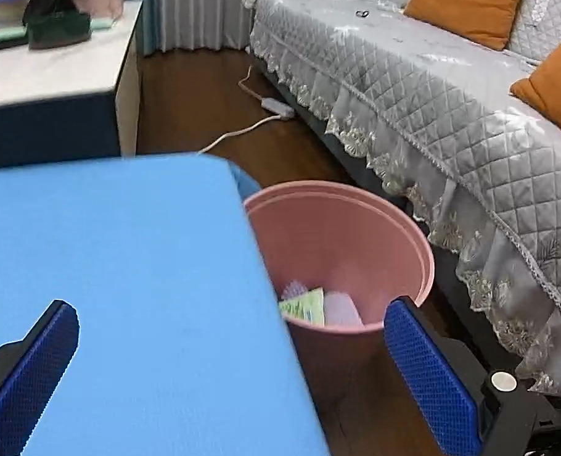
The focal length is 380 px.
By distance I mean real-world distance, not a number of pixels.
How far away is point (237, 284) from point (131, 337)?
10.3cm

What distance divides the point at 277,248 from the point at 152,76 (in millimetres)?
1505

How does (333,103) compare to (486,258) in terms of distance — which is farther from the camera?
(333,103)

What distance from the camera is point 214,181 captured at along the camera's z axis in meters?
0.451

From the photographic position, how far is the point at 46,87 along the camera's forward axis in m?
0.406

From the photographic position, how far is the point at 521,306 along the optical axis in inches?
18.12

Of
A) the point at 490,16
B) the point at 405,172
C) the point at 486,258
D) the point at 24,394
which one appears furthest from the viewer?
the point at 490,16

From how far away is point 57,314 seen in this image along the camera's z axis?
9.2cm

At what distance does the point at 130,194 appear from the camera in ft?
1.350

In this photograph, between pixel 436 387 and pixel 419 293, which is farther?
pixel 419 293

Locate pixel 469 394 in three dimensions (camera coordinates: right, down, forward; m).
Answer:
(0.043, 0.037, 0.071)

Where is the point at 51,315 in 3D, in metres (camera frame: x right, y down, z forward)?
(-0.064, 0.026, 0.091)

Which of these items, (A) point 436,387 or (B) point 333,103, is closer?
(A) point 436,387

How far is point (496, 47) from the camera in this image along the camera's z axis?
997 millimetres

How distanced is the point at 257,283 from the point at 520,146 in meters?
0.413

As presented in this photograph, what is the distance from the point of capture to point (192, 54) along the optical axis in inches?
80.72

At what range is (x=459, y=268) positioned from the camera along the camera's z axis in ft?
1.939

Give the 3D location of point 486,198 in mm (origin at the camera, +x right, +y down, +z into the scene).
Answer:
(321, -39, 524)

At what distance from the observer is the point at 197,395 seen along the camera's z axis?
9.61 inches

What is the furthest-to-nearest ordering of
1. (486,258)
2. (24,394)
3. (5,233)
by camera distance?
(486,258), (5,233), (24,394)

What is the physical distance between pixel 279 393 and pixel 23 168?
0.437m

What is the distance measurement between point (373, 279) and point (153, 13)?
2045mm

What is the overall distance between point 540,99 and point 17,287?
74.5cm
